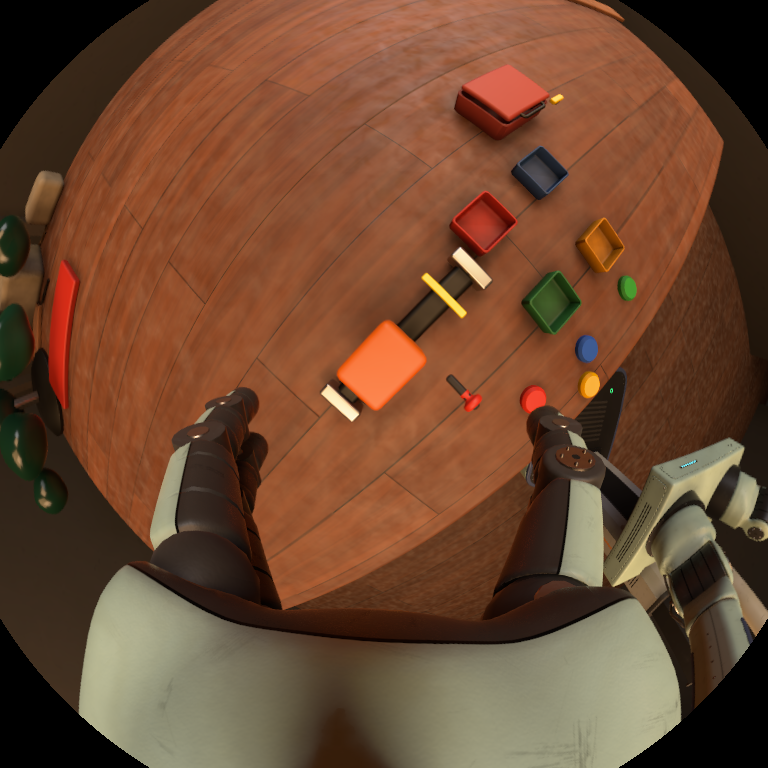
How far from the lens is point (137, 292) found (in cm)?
35.0

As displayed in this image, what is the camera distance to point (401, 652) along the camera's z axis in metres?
0.018

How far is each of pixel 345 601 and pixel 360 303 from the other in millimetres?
2331

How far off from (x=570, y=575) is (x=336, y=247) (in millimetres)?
376

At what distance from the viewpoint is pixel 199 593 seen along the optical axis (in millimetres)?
26

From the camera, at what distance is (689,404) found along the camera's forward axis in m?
1.099

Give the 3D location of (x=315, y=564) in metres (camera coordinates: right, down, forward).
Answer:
(-0.148, 0.390, 0.483)

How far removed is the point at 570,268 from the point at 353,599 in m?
2.392

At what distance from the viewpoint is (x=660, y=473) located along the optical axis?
0.317 m

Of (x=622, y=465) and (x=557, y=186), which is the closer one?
(x=557, y=186)

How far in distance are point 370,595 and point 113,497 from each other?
186.0cm

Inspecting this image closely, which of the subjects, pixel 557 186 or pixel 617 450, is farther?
pixel 617 450

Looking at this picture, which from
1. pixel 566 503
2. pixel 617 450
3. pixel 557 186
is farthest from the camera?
pixel 617 450

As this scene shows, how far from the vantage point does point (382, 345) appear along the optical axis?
0.840ft

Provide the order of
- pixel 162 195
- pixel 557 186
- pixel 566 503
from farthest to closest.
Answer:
pixel 162 195 → pixel 557 186 → pixel 566 503

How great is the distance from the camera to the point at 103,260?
33.1 cm

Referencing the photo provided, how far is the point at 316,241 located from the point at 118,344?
0.497 metres

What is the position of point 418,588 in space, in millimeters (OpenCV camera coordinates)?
(254, 1505, 1590)

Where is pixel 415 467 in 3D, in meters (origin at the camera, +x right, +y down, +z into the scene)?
(0.048, 0.128, 0.400)

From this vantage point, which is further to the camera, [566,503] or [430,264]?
[430,264]

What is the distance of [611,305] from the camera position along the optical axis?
1.025 feet

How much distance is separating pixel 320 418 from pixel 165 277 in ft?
1.241

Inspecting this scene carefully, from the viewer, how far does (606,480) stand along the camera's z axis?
0.732 m
